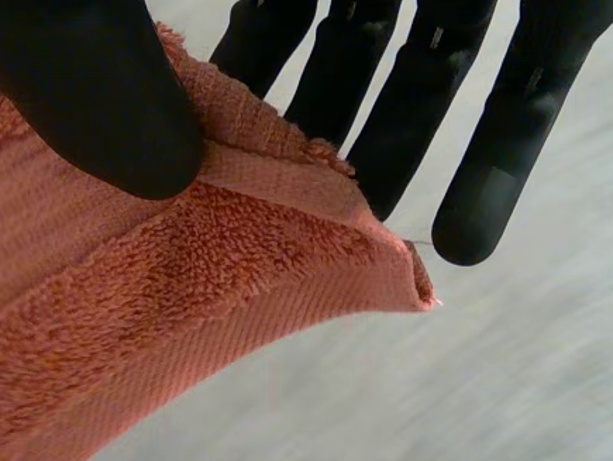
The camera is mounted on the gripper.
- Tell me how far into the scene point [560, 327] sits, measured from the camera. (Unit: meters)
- 0.596 meters or so.
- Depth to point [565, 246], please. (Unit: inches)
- Depth: 23.9 inches.
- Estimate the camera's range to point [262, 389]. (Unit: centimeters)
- About 53.2 centimeters from the camera.
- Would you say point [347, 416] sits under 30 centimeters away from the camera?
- no
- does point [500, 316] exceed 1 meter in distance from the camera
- no
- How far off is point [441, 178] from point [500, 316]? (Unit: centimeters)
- Roughly 15.8 centimeters in a straight line.
